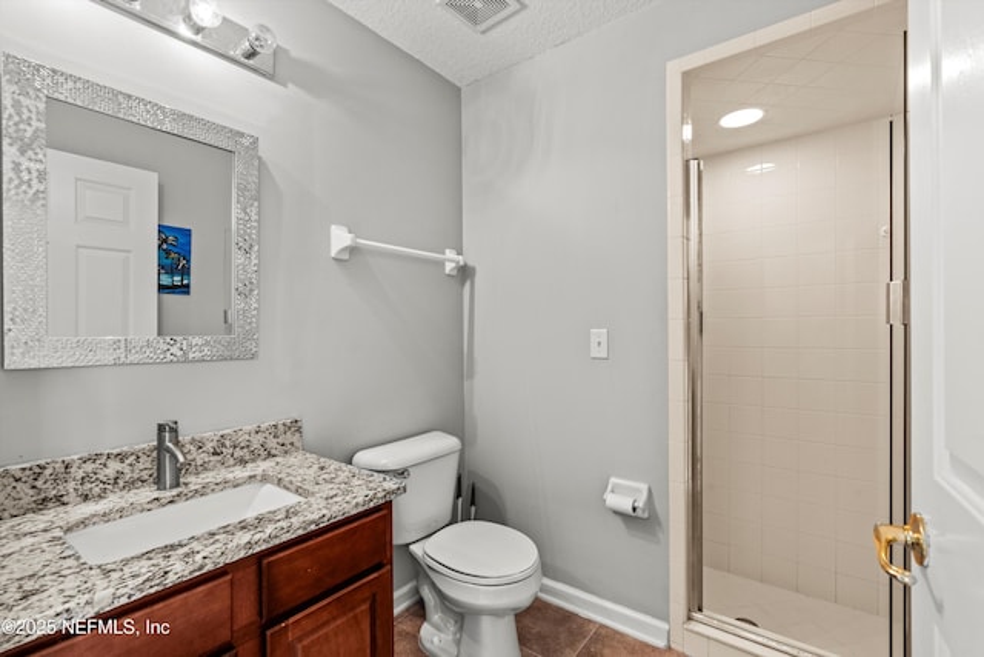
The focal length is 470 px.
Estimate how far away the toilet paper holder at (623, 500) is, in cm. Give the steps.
Edges: (603, 494), (649, 504)
Actual span ~ 18.2 cm
Apparent span = sqrt((649 - 603)**2 + (504 - 494)**2) = 47 px
Distance = focal length * actual span / apparent span = 470 * 18.2 / 47 = 182.0 cm
